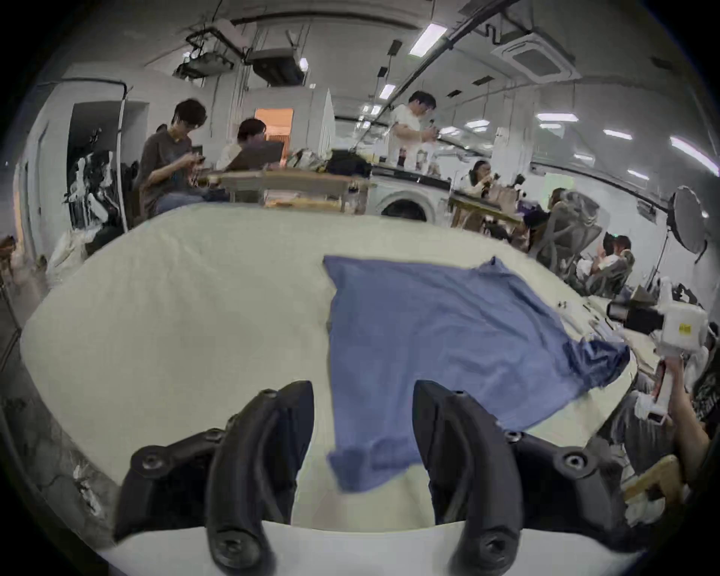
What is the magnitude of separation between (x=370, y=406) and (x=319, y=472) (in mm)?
87

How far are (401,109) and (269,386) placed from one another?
2134 millimetres

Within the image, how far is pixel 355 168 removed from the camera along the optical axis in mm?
1158

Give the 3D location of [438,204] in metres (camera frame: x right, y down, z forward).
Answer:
(0.558, -0.601, 1.379)

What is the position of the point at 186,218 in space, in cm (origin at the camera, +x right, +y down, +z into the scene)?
(-70.9, -28.6, 65.6)

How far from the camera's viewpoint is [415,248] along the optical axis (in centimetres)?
69.9

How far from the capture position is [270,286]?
36.5 cm

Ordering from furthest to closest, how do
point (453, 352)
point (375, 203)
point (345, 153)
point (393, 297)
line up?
point (375, 203)
point (345, 153)
point (393, 297)
point (453, 352)

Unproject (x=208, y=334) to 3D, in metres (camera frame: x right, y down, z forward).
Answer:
(-0.209, 0.063, 0.243)

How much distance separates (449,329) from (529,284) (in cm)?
55.0

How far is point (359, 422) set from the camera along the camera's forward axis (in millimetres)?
187

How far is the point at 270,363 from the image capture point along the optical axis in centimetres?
23.2

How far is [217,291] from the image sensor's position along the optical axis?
1.059 feet

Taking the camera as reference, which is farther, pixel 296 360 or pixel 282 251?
pixel 282 251

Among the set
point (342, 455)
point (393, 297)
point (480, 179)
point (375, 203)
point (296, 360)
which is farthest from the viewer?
point (480, 179)

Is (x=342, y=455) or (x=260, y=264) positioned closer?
(x=342, y=455)

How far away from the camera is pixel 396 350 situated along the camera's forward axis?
0.279m

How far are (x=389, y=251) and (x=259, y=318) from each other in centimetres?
43.7

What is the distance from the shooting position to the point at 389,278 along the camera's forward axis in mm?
444

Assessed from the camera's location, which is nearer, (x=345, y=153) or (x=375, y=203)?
(x=345, y=153)

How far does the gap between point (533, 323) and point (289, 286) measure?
0.543 meters

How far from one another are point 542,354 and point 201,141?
21.971 ft

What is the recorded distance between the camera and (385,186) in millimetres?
1286
